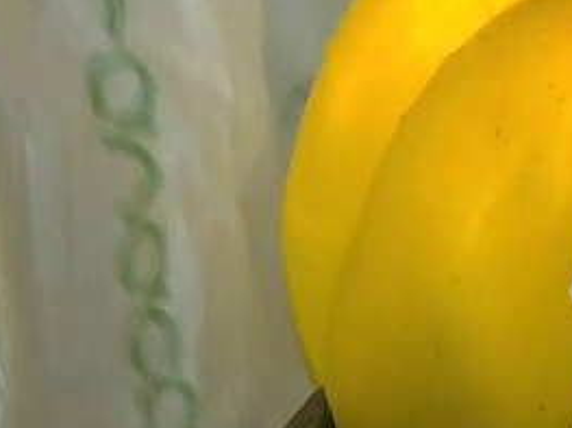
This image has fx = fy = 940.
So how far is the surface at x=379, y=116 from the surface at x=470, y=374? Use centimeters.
Around 3.9 centimeters, point to point.
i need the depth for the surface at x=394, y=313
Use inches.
Looks like 4.6 inches.
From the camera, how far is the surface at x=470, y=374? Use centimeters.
The camera is 11.2 centimeters from the surface at x=470, y=374.
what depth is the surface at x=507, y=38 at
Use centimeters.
The depth is 11.3 centimeters.
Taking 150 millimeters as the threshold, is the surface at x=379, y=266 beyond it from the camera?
no
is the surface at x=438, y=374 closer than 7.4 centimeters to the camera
no
